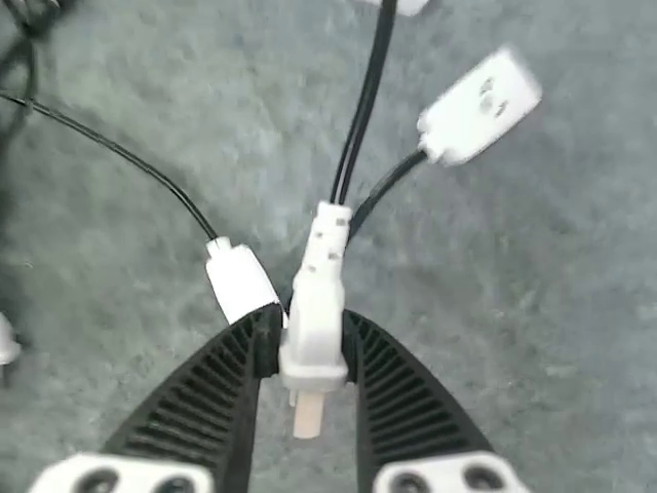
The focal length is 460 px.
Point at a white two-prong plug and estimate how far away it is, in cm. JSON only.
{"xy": [313, 309], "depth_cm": 11.4}
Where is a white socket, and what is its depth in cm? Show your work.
Pixel: (477, 103)
Edges: (453, 83), (498, 138)
Apparent size = √((498 − 453)² + (138 − 83)²) = 71 px
True size ≈ 3.2 cm
Depth = focal length × true size ÷ apparent size = 460 × 3.2 ÷ 71 = 20.7 cm
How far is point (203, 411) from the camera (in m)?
0.086
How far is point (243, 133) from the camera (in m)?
0.208
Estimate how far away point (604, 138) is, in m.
0.242
